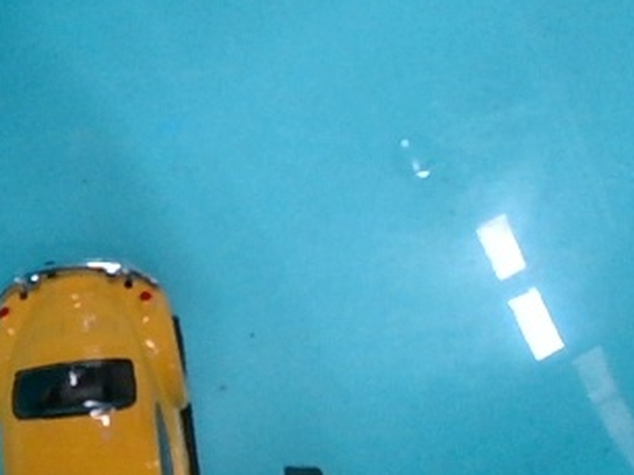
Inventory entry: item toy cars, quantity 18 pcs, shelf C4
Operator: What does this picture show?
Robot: A yellow toy car sits at the lower left of a shiny blue surface that reflects bright lights.
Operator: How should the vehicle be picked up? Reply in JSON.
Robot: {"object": "toy car", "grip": "hold gently by both sides of the body", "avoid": "pulling on the bumper or scratching the paint"}
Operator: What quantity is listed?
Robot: The listed quantity is 18 pcs.
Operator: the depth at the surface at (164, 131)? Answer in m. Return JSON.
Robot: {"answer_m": 0.187}
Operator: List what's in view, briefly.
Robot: Yellow toy car, shiny blue surface, light reflections, small dark object at the bottom edge
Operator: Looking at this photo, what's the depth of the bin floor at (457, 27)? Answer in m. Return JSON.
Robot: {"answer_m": 0.195}
